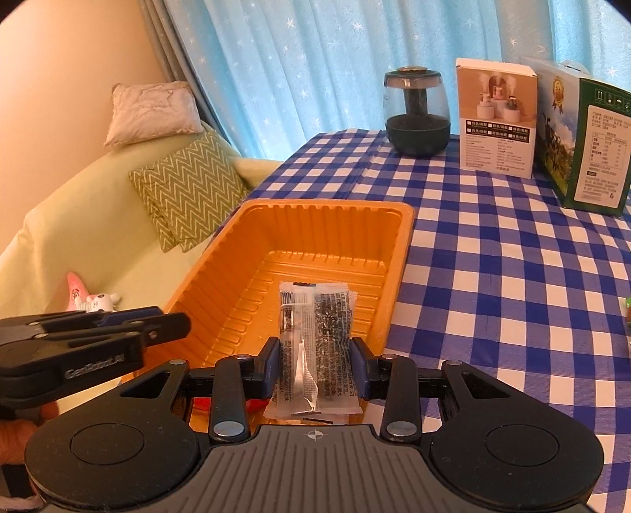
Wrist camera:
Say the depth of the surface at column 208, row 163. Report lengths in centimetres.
107.9 centimetres from the camera.
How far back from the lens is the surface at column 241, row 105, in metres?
The depth is 1.133 metres.
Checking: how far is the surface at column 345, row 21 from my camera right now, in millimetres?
602 millimetres, roughly.
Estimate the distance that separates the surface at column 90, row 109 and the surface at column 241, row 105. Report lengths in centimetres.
Around 76.9 centimetres, point to point.
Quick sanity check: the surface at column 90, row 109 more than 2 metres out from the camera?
No
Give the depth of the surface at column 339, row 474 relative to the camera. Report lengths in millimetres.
Its depth is about 44 millimetres.
